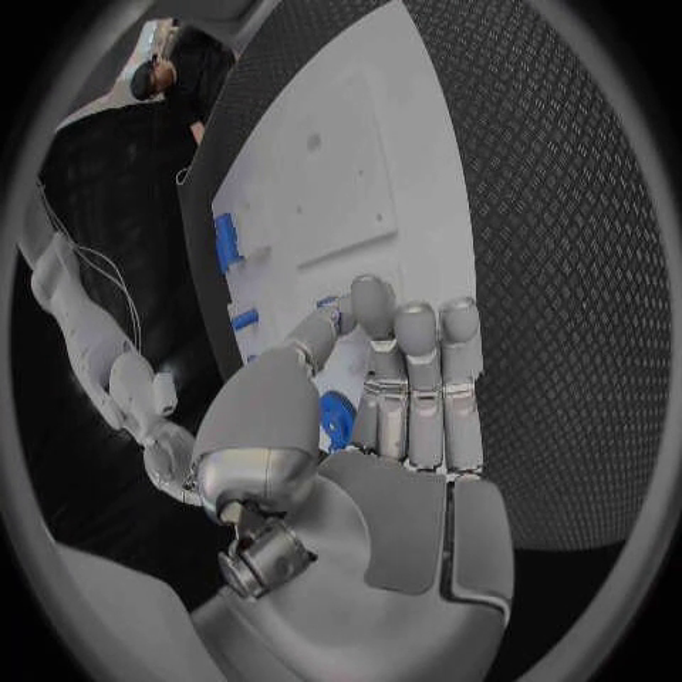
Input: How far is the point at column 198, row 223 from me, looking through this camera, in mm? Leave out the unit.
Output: 359
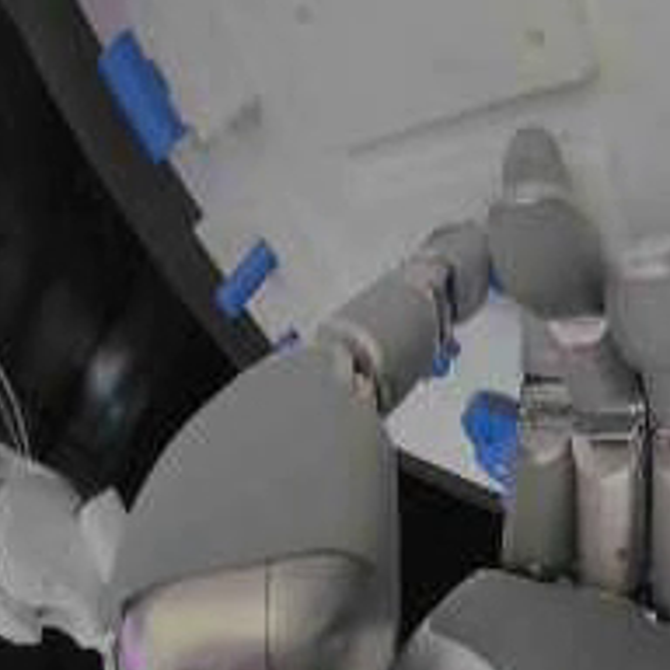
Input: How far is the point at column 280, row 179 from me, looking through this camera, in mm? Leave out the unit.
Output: 223
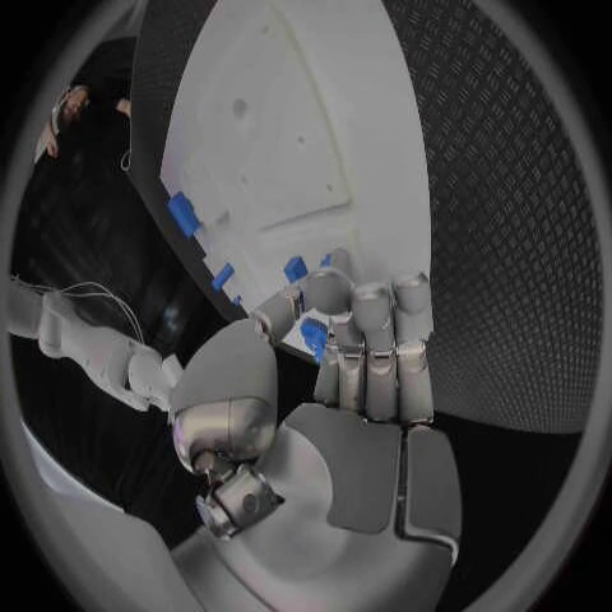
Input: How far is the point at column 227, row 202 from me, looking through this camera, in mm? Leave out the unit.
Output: 165
